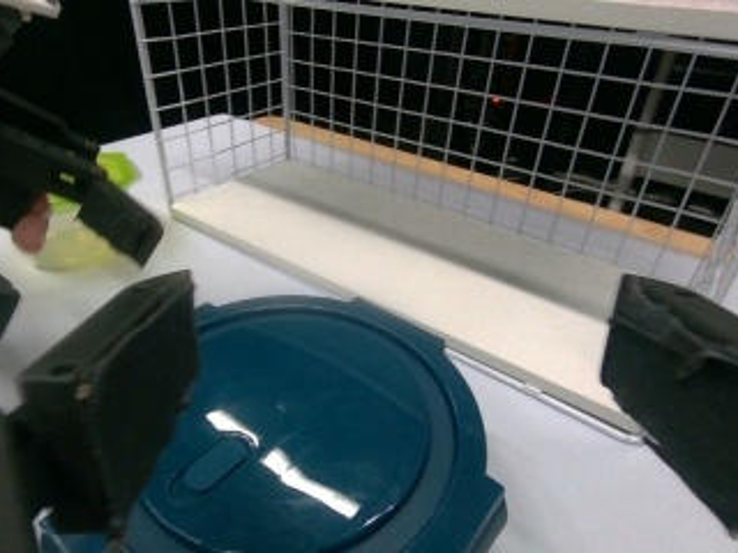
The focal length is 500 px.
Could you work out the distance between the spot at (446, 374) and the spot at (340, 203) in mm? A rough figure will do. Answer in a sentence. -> They're about 277mm apart.
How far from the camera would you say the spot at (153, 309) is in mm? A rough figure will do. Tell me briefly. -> Around 77mm.
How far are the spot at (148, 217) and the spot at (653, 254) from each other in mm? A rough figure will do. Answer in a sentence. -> I'd say 402mm.
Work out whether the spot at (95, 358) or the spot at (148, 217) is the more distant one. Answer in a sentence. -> It's the spot at (148, 217).
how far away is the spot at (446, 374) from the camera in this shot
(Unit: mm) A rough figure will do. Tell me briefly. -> Looks like 204mm.
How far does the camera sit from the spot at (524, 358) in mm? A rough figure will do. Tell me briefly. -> 297mm.
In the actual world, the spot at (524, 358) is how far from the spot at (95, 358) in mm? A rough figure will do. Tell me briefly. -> Around 268mm.
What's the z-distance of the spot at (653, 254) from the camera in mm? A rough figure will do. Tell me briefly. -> Roughly 435mm.
